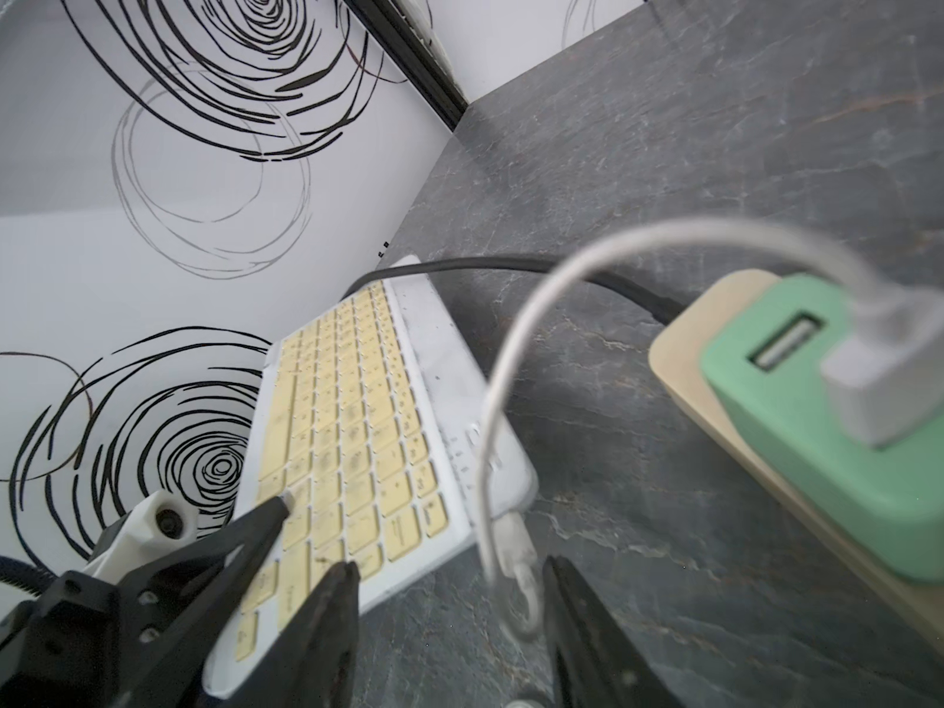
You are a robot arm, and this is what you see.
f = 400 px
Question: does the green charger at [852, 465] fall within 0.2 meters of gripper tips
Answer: yes

